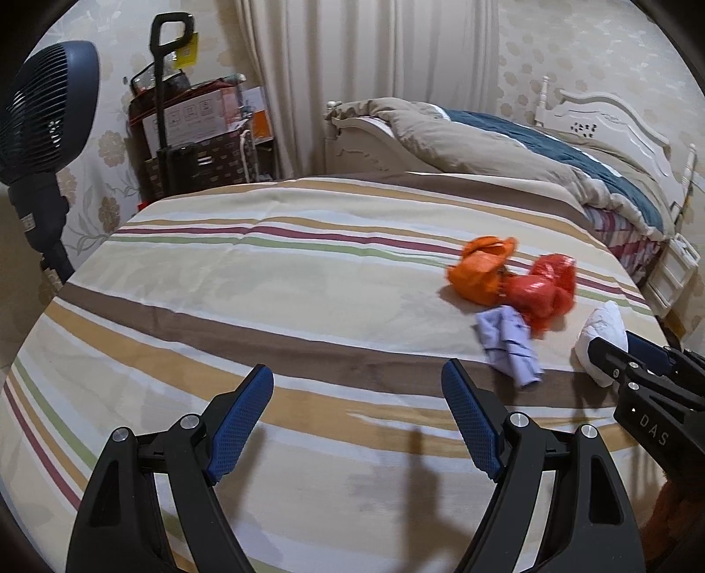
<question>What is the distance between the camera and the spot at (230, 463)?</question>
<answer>approximately 6.9 cm</answer>
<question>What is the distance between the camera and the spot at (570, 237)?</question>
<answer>approximately 27.1 cm</answer>
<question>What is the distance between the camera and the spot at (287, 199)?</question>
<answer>approximately 31.5 cm</answer>
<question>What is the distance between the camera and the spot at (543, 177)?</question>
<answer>approximately 36.2 cm</answer>
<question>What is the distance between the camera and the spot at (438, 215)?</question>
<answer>approximately 28.8 cm</answer>
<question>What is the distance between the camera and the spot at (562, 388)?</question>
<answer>approximately 13.6 cm</answer>
